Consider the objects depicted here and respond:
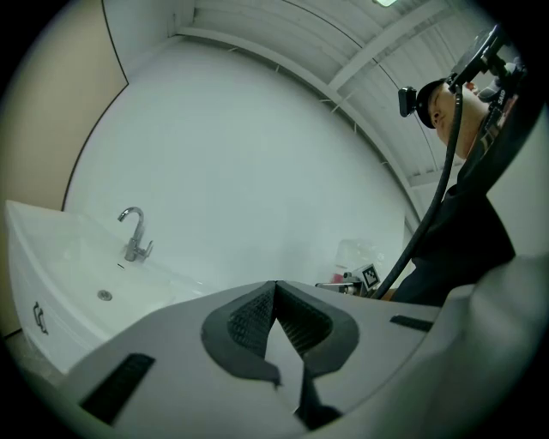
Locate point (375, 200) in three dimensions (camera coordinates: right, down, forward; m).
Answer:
(1.142, -0.222, 1.267)

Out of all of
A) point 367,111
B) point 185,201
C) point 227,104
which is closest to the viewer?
point 185,201

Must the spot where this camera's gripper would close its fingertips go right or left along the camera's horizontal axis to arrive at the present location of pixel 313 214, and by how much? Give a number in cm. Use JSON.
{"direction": "right", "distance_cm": 25.7}

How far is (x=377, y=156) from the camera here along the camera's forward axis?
1.479m

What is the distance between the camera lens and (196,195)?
24.16 inches

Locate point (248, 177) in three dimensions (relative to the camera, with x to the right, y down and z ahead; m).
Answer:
(-0.160, -0.244, 0.731)

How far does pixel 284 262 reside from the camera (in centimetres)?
76.9

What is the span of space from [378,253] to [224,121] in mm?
1205

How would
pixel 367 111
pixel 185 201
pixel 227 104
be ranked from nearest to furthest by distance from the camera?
pixel 185 201 → pixel 227 104 → pixel 367 111

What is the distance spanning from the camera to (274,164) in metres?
0.807

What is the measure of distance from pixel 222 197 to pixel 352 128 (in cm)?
172.6

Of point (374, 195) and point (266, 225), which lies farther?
point (374, 195)

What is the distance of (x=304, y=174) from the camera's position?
0.893m

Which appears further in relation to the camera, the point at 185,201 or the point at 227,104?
the point at 227,104

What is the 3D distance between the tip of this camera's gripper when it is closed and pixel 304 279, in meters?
0.806

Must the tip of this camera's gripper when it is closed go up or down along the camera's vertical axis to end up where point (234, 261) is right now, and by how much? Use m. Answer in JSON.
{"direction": "down", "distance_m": 0.171}

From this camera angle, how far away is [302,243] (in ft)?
2.720

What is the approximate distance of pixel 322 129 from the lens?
1039 mm

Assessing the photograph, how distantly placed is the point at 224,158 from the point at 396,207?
2.333 m

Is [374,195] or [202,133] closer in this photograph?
[202,133]

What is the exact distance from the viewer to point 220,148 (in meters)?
0.679

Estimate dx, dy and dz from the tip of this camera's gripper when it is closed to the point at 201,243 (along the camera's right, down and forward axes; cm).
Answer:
(-39.0, 6.8, 49.7)

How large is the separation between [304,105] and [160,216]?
1.479 m

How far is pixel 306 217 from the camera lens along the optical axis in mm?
861

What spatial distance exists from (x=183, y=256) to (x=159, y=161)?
540 mm

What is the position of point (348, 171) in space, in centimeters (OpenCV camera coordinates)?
(70.1, -45.8, 111.0)

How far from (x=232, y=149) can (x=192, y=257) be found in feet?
2.142
